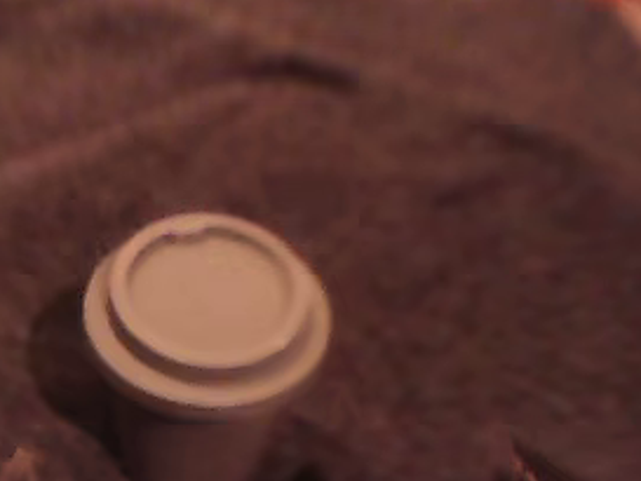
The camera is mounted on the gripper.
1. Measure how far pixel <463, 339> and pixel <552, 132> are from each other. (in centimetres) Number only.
6.9
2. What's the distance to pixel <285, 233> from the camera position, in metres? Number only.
0.215
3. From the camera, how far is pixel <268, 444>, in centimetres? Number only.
18.0
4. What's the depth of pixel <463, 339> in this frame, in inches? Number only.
8.0
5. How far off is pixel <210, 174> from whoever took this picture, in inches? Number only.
8.8
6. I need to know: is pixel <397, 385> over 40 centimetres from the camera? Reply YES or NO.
NO
